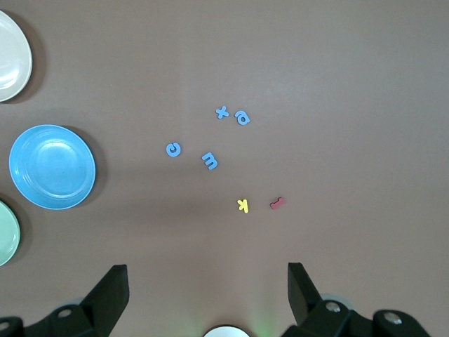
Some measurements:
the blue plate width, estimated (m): 0.20
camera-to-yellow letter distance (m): 0.65
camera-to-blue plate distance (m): 0.63
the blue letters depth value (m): 0.63
